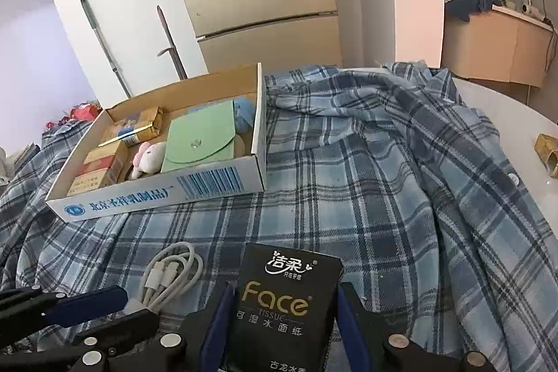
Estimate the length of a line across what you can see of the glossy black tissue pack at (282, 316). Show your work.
True size ≈ 4.2 cm
Endpoints: (234, 306), (332, 328)
Apparent size = √((332 − 234)² + (328 − 306)²) = 100 px
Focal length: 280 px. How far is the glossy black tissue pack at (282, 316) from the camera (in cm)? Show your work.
Distance from the camera = focal length × true size / apparent size = 280 × 4.2 / 100 = 11.8 cm
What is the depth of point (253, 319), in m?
0.108
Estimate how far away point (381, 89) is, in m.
0.227
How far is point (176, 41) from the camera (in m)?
1.198
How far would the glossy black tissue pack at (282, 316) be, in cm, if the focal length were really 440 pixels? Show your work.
Distance from the camera = focal length × true size / apparent size = 440 × 4.2 / 100 = 18.5 cm
